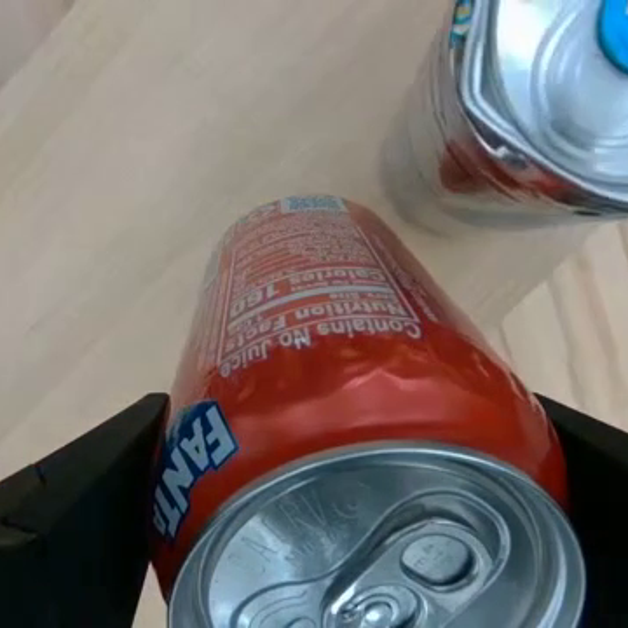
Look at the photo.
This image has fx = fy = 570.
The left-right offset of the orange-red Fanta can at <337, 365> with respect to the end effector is 0.005 metres left.
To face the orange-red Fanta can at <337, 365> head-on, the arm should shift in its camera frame up.
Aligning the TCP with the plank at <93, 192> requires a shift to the left.
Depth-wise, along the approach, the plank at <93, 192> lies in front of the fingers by 0.123 metres.
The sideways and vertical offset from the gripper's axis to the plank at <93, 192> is 0.089 metres left and 0.025 metres up.
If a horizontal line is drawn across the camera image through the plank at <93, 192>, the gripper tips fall below it.
